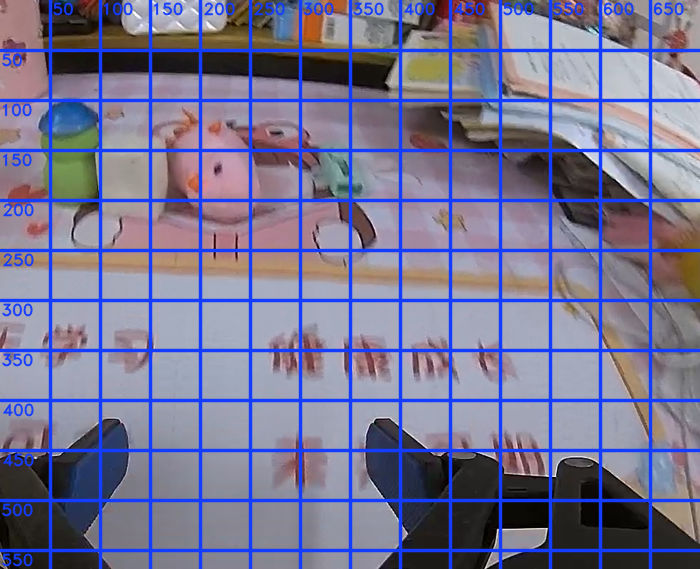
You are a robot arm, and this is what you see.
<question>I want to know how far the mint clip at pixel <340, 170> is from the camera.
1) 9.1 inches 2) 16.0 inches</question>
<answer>2</answer>
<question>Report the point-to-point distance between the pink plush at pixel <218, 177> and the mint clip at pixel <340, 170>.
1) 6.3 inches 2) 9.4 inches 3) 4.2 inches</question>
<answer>3</answer>
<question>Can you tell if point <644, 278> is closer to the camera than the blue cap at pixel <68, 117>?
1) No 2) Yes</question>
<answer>1</answer>
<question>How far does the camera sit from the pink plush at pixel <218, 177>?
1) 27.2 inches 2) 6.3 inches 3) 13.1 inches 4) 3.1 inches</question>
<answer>3</answer>
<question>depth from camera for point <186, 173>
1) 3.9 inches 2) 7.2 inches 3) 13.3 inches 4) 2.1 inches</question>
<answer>3</answer>
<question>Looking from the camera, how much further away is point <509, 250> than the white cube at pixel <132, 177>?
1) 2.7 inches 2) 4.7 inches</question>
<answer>1</answer>
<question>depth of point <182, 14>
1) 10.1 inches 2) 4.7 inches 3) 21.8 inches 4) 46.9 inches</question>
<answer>3</answer>
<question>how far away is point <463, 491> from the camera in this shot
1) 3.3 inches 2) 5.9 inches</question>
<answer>1</answer>
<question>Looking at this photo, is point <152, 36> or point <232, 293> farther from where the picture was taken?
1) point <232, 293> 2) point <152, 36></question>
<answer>2</answer>
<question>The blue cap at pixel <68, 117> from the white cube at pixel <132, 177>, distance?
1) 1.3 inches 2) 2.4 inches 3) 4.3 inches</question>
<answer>2</answer>
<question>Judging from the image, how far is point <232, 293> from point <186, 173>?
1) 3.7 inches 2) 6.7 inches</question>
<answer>1</answer>
